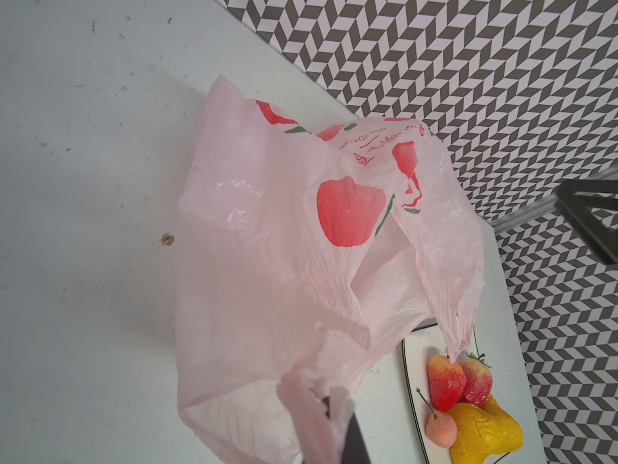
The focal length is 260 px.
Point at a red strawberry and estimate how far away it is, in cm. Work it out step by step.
Location: (443, 371)
Opposite edges: (429, 385), (466, 380)
Size in pixels = √((466 − 429)² + (385 − 380)²) = 37 px
True size ≈ 5.3 cm
Depth = focal length × true size / size in pixels = 260 × 5.3 / 37 = 37.2 cm
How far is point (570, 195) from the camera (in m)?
0.25
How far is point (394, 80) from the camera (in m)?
0.51
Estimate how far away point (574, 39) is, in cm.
46.5
